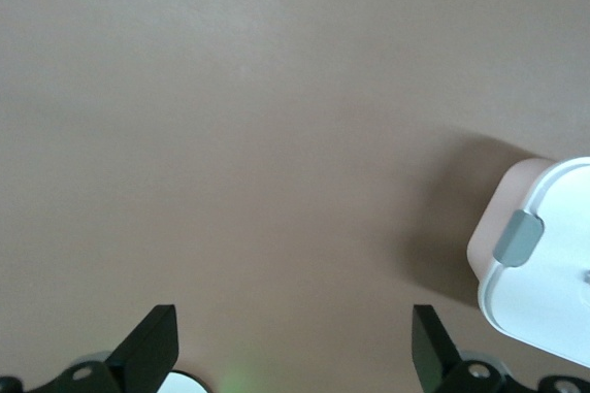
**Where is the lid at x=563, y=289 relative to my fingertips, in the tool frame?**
right 28.5 centimetres, then down 8.7 centimetres, then forward 27.9 centimetres

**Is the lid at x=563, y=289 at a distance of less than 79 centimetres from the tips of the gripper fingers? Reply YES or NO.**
YES

